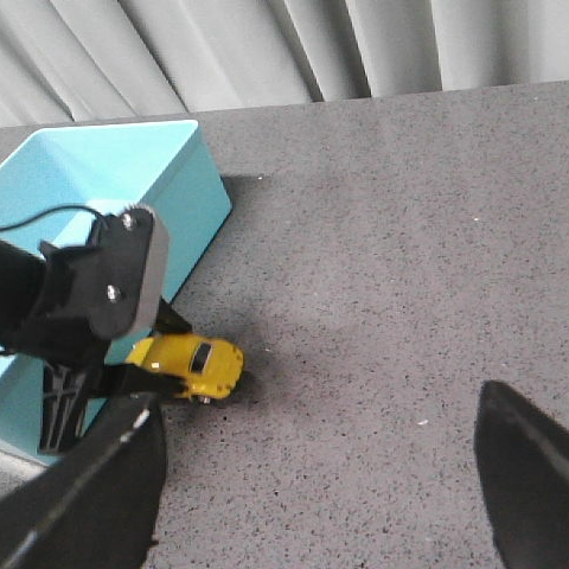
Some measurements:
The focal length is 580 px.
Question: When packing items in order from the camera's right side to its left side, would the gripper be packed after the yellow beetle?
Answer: no

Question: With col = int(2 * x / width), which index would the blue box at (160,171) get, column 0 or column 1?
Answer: column 0

